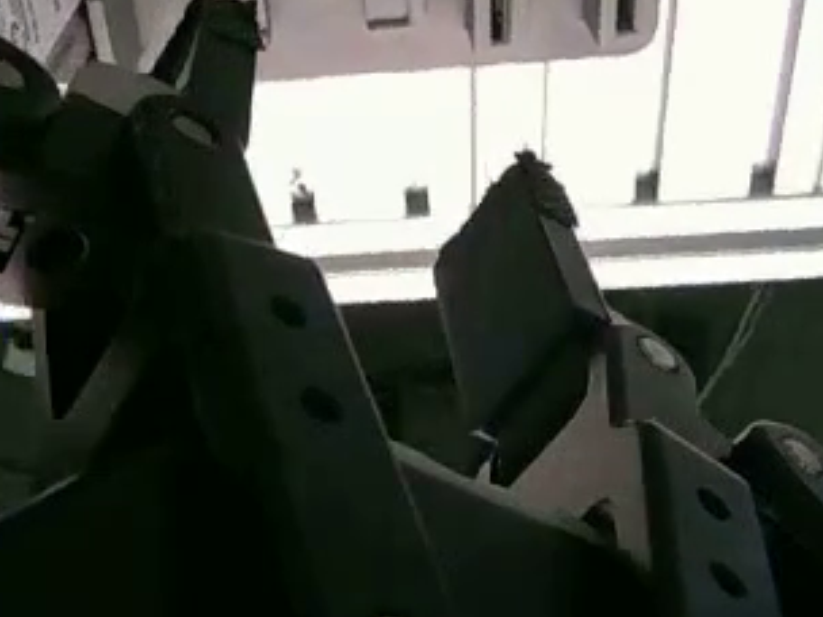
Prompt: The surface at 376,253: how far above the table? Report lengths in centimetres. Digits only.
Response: 0.0

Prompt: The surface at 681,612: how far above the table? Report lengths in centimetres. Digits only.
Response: 26.8

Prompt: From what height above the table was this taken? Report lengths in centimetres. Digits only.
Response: 31.9

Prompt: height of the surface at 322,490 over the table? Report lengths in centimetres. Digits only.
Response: 26.8

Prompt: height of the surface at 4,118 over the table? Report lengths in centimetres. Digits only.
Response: 23.3

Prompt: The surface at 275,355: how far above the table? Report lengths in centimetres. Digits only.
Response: 25.6

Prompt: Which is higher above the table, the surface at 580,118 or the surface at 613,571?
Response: surface at 613,571

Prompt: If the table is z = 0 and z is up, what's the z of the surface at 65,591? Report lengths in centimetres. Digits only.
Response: 27.5

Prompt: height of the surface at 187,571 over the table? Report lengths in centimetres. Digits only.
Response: 27.1

